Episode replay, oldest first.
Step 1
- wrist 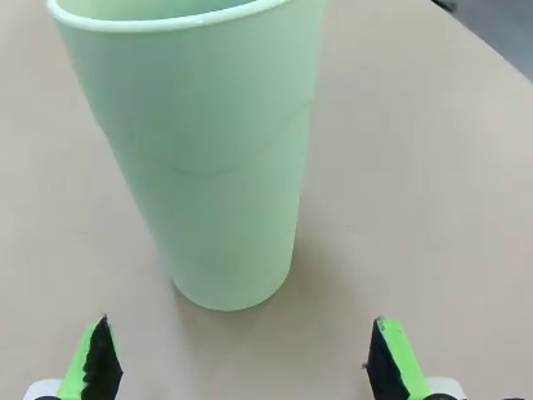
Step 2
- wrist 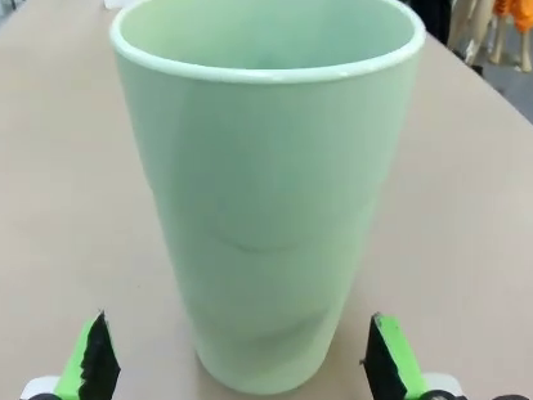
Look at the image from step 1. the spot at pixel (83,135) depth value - 0.324 m.
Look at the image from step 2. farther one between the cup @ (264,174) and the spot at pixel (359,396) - The spot at pixel (359,396).
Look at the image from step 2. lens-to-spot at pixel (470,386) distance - 0.204 m.
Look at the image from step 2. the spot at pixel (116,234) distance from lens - 0.280 m.
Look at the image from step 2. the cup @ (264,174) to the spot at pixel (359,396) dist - 0.142 m.
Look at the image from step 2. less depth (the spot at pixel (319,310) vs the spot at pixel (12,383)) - The spot at pixel (319,310).
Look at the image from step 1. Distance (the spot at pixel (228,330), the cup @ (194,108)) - 0.132 m.
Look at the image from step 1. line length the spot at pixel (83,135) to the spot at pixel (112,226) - 0.096 m.
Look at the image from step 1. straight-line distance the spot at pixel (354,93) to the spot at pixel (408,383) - 0.276 m.
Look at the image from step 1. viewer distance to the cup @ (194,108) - 0.125 m.
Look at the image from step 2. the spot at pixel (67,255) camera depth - 0.266 m.
